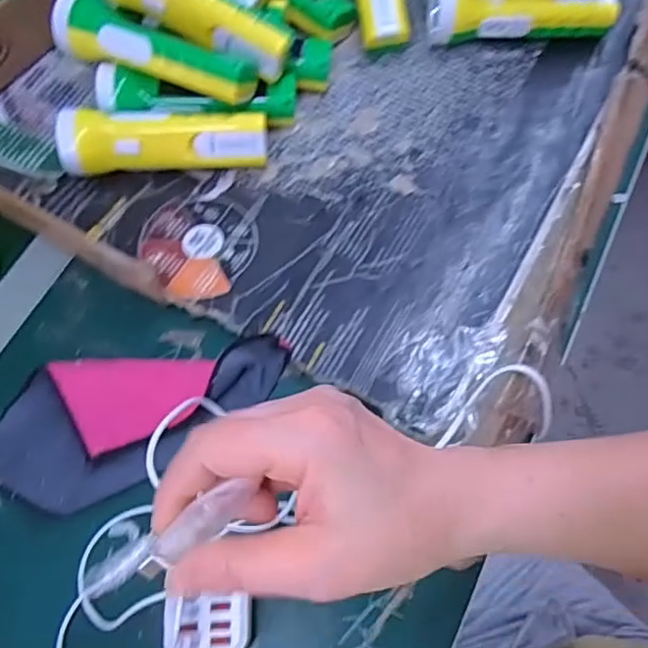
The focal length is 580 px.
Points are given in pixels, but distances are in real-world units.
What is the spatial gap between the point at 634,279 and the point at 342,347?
1.075 m

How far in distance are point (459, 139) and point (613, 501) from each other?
1.200 feet

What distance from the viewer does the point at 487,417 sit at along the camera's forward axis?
15.29 inches

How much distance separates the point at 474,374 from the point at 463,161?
200mm

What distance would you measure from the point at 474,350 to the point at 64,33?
425mm

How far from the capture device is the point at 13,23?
0.531 meters

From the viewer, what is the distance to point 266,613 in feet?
1.243

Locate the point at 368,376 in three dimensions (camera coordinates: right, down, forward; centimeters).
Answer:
(3.3, 3.9, 43.4)

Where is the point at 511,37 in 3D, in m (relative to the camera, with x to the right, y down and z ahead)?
(0.177, -0.270, 0.561)

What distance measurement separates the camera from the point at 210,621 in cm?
35.6

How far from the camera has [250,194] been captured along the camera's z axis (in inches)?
19.94

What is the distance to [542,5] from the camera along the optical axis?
1.784ft

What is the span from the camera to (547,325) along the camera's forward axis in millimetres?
412

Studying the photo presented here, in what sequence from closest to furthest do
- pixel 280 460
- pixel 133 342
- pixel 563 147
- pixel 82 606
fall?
pixel 280 460, pixel 82 606, pixel 133 342, pixel 563 147

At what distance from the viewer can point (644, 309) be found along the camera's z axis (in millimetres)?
1273

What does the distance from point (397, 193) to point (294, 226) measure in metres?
0.093

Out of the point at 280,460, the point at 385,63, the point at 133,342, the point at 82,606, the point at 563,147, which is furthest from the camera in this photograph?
the point at 385,63

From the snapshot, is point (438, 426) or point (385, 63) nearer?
point (438, 426)

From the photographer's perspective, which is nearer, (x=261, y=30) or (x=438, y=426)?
(x=438, y=426)

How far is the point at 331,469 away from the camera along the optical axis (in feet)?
0.699

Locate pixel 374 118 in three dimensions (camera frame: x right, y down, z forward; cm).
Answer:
(4.6, -18.7, 53.9)

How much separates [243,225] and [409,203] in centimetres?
14.1

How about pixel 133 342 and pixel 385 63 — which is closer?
pixel 133 342
